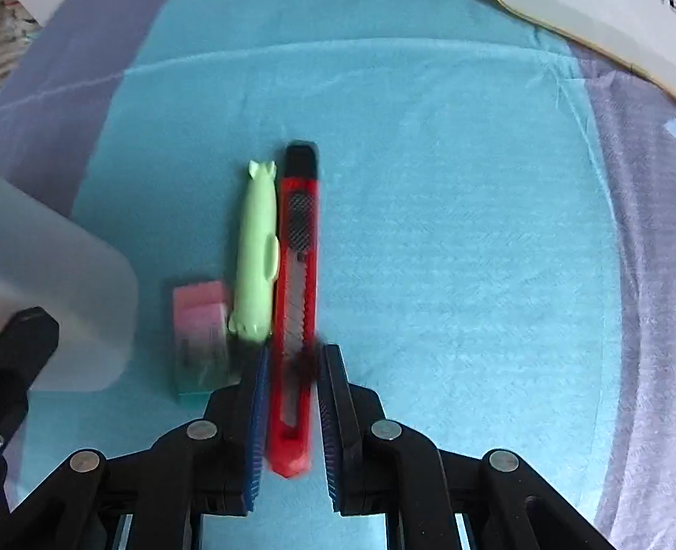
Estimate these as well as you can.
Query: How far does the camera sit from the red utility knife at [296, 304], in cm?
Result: The estimated depth of the red utility knife at [296, 304] from the camera is 13.0 cm.
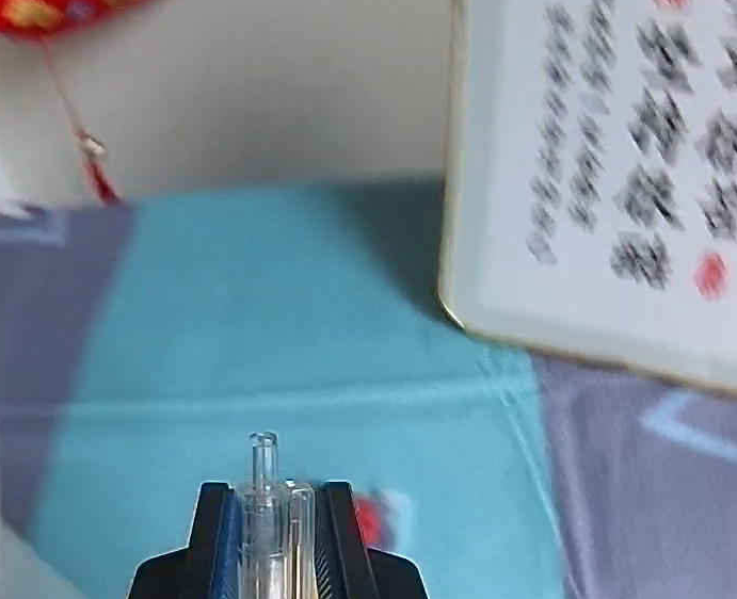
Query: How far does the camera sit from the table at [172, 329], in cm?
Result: The estimated depth of the table at [172, 329] from the camera is 36.7 cm.
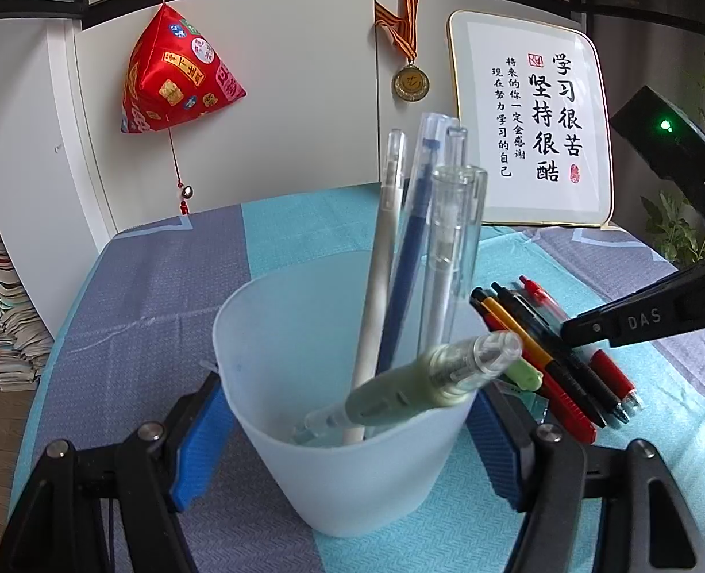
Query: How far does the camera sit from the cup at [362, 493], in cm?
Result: The estimated depth of the cup at [362, 493] from the camera is 8.5 cm.
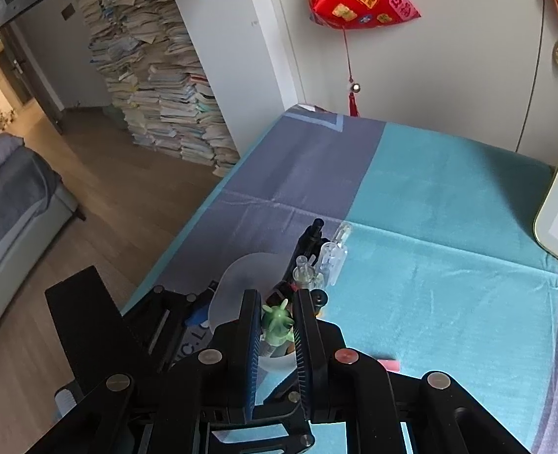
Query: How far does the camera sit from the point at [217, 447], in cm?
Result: The estimated depth of the point at [217, 447] from the camera is 12.5 cm.
